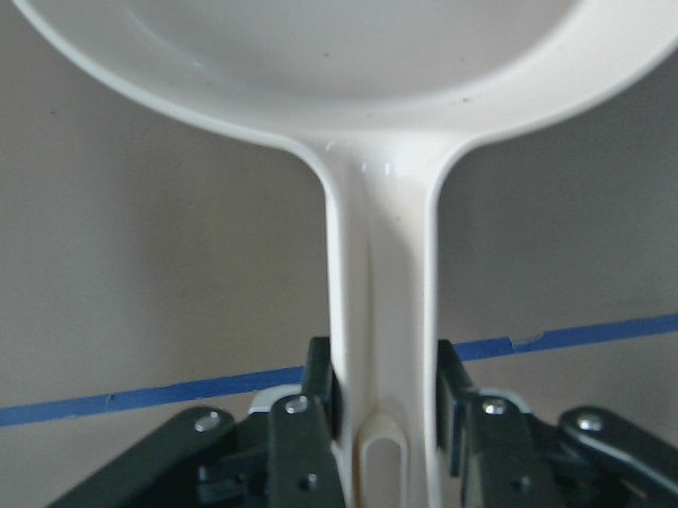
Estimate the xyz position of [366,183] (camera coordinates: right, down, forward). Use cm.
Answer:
(0.6, -2.0, 14.3)

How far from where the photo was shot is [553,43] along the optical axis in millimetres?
192

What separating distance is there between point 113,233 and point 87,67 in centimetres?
9.6

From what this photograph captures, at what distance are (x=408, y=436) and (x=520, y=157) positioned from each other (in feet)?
0.439

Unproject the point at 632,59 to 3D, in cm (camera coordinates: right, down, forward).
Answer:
(8.8, -5.9, 14.9)

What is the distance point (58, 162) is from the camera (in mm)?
206

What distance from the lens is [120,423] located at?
0.752 ft

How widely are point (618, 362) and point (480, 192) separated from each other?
0.363ft

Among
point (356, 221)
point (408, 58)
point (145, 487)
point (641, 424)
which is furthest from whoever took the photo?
point (641, 424)

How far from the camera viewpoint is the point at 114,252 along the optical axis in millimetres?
215

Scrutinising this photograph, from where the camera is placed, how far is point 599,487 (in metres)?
0.100

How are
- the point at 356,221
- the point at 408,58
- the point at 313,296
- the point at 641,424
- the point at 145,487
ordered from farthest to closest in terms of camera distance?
1. the point at 641,424
2. the point at 313,296
3. the point at 408,58
4. the point at 356,221
5. the point at 145,487

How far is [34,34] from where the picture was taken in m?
0.194

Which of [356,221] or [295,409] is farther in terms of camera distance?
[356,221]

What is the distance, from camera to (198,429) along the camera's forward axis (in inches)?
3.88

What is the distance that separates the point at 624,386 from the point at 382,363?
16.2 cm

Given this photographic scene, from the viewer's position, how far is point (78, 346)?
223 millimetres

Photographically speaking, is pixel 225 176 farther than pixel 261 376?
No

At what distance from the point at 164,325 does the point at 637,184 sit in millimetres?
224

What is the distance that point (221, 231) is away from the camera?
21.5 cm

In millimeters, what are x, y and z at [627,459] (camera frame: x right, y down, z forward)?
(54, 40, 93)

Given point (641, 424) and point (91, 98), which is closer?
point (91, 98)

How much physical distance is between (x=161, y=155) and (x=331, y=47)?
0.083 meters
